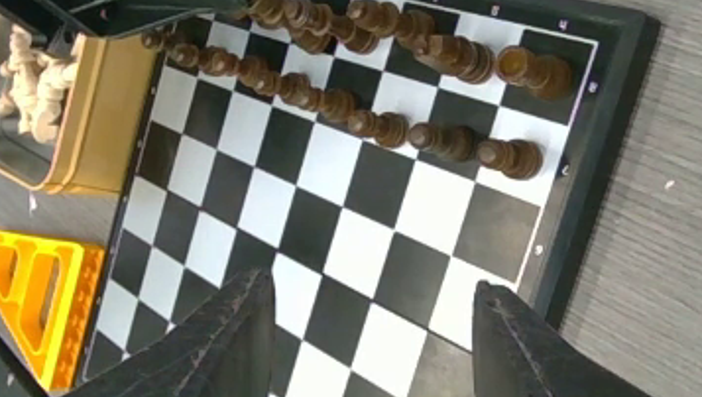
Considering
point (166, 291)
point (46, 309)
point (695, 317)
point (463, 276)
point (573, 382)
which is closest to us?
point (573, 382)

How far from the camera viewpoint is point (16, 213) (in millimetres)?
614

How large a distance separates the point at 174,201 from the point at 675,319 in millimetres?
274

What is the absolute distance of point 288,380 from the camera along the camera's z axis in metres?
0.398

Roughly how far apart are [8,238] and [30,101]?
0.314 feet

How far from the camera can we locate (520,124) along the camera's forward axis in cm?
32.9

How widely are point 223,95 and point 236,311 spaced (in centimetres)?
33.5

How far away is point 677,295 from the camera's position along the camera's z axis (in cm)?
29.7

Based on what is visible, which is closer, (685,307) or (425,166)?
(685,307)

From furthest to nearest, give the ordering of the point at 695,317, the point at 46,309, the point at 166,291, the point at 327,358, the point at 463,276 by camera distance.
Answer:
the point at 46,309
the point at 166,291
the point at 327,358
the point at 463,276
the point at 695,317

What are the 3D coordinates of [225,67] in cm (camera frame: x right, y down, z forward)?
(-6.0, -6.2, 41.0)

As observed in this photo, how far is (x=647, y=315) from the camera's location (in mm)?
304

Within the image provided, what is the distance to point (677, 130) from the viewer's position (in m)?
0.302

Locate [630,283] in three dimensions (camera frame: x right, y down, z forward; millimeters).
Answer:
(103, 32, 309)

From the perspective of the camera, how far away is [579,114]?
12.28 inches

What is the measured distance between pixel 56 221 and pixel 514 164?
1.199 feet

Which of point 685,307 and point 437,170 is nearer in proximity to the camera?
point 685,307

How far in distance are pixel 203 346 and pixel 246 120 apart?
332 mm

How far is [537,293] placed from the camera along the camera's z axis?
318mm

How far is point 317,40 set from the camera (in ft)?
1.271

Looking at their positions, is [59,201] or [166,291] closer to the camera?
[166,291]

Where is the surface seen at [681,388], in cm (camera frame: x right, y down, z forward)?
(11.6, 6.7, 29.4)

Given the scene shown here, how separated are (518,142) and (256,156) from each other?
15.2cm
